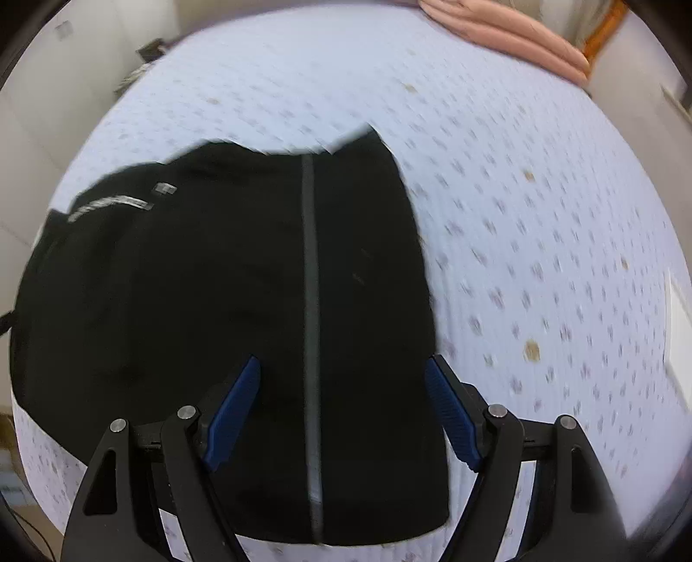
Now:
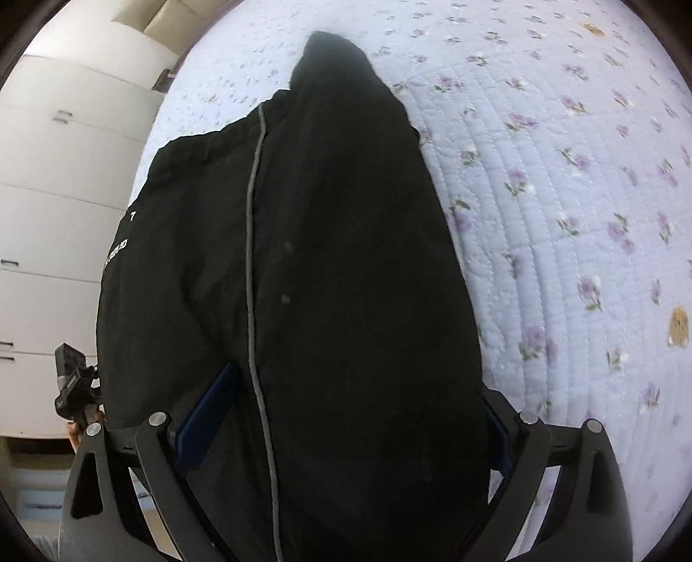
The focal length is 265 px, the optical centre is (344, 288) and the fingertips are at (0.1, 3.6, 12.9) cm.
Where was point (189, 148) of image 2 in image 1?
[235, 156]
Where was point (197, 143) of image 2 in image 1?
[244, 155]
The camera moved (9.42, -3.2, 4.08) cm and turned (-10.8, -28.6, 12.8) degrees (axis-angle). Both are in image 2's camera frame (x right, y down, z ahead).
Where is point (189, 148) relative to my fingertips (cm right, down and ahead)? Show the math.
Match in image 1: (235, 156)
Lens distortion: too large to triangulate
Depth by eye ~ 15.2 cm
Right of the camera ~ -11.6 cm
Down from the camera ~ -10.5 cm
From the fingertips = (right, down, depth) - fingertips = (-11.6, -10.5, 15.2) - (0.1, 3.6, 12.9) = (-11.7, -14.1, 2.3) cm
Between the fingers? no
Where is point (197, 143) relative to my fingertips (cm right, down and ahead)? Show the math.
Match in image 1: (244, 155)
Lens distortion: too large to triangulate
Depth by eye ~ 15.3 cm
Right of the camera ~ -10.9 cm
Down from the camera ~ -10.9 cm
From the fingertips = (right, down, depth) - fingertips = (-10.9, -10.9, 15.3) - (0.1, 3.6, 12.9) = (-11.0, -14.5, 2.4) cm
Between the fingers? no
